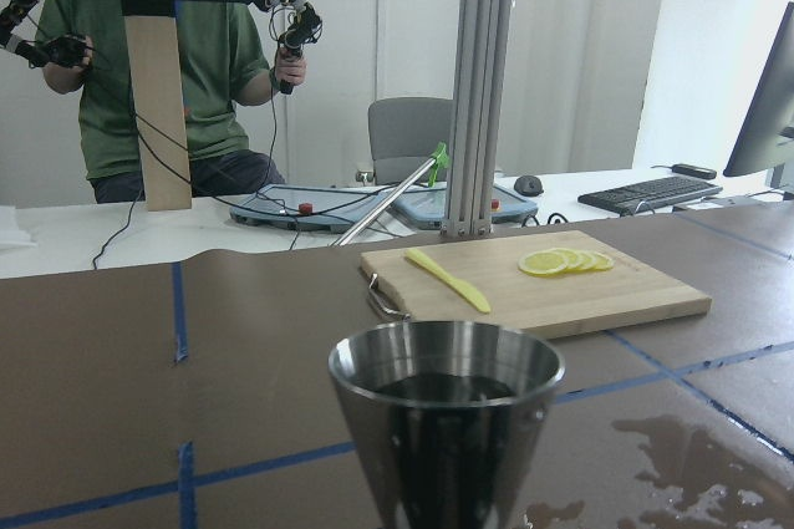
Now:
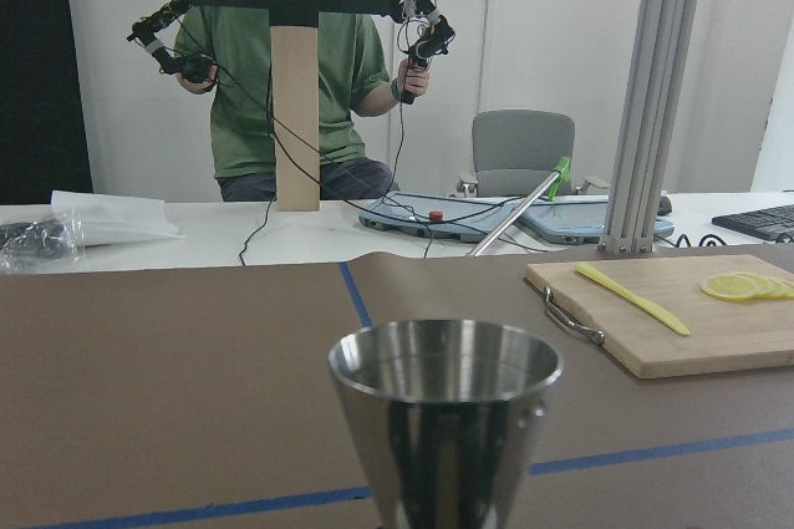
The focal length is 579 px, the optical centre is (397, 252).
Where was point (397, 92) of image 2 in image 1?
[276, 82]
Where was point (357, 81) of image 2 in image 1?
[235, 70]
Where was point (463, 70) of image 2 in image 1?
[358, 58]
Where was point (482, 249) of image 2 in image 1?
[347, 239]
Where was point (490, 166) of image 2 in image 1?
[387, 154]
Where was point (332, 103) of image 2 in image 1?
[208, 95]
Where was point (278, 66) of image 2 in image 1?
[136, 59]
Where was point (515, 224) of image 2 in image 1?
[390, 212]
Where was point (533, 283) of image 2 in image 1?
[365, 271]
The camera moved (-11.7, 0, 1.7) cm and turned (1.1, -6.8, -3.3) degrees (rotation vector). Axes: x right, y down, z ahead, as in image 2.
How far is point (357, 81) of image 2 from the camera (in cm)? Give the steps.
Same point in image 1: (235, 70)
Lens distortion: small
With the camera's turn undone = (235, 70) rotated by (-1.1, 6.8, 3.3) degrees = (318, 80)
Parallax in x = 318 − 357 = -39 px
Pixels from centre = 318 − 397 = -79 px
Depth = (focal length × move right − pixels from centre × move ahead) / parallax = (579 × (-11.7) − (-79) × 1.7) / (-39) = (-6774.3 − (-134.3)) / (-39) = -6640 / (-39) = 170.3 cm
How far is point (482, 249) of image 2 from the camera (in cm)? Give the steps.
Same point in image 1: (347, 239)
Lens distortion: small
With the camera's turn undone = (347, 239) rotated by (-1.1, 6.8, 3.3) degrees = (416, 249)
Parallax in x = 416 − 482 = -66 px
Pixels from centre = 416 − 397 = 19 px
Depth = (focal length × move right − pixels from centre × move ahead) / parallax = (579 × (-11.7) − 19 × 1.7) / (-66) = (-6774.3 − 32.3) / (-66) = -6806.6 / (-66) = 103.1 cm
